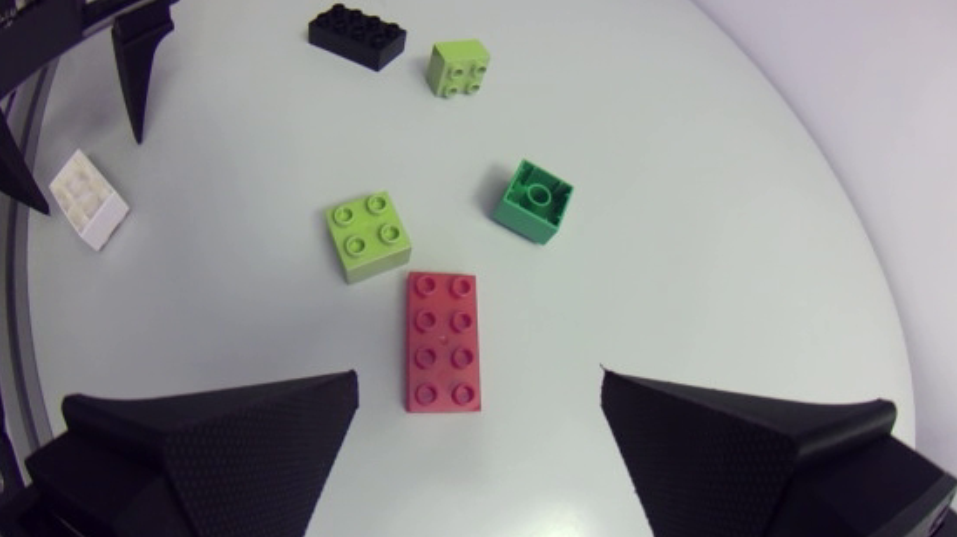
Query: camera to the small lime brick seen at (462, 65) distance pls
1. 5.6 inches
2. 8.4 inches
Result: 2
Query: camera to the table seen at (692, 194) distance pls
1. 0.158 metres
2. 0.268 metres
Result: 2
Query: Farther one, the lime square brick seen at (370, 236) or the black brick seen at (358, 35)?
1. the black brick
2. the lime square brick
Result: 1
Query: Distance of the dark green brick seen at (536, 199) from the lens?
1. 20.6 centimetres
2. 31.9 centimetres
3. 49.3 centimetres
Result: 1
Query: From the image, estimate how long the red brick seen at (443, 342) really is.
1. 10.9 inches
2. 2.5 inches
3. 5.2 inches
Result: 2
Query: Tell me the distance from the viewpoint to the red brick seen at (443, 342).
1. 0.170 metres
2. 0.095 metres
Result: 1
